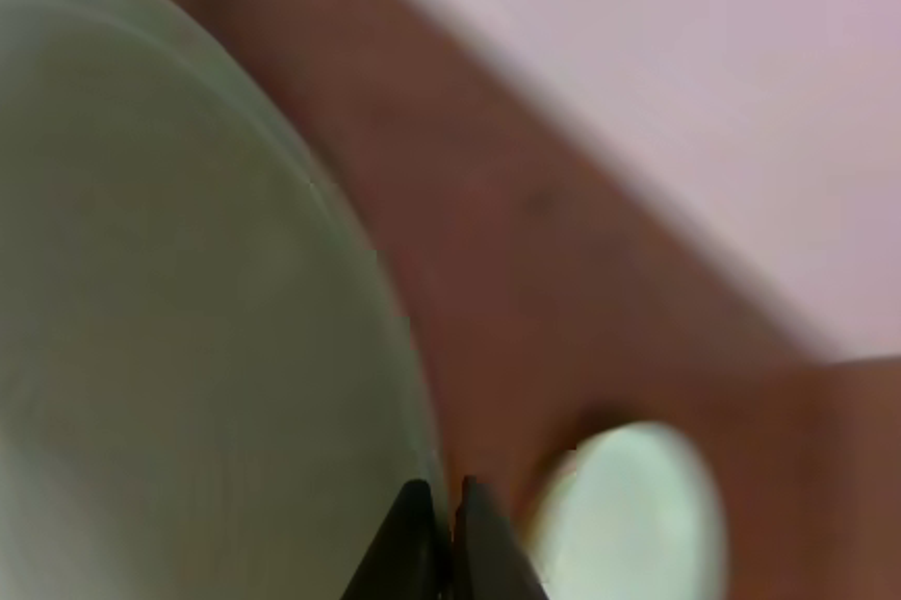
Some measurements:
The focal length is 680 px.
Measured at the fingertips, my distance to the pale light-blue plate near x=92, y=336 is 70 millimetres.
